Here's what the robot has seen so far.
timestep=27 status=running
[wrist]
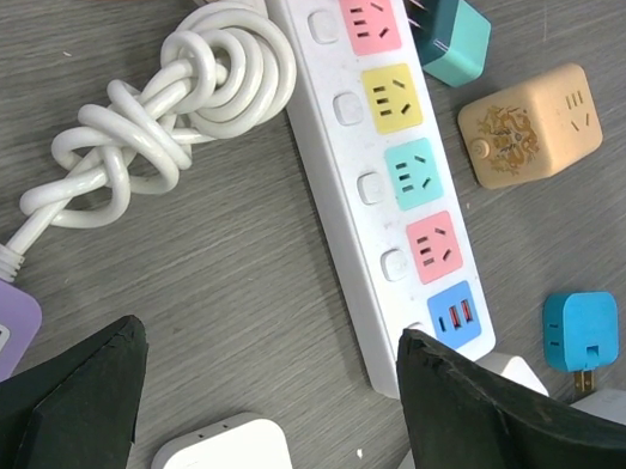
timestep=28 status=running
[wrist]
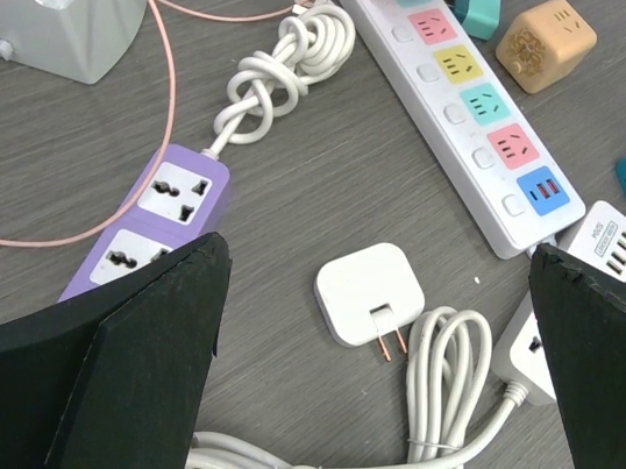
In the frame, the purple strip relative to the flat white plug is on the left.
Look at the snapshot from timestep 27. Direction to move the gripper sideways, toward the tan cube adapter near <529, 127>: right.
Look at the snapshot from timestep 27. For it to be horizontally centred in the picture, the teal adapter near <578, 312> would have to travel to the left.
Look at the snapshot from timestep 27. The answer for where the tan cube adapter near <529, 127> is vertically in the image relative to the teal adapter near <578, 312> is up.
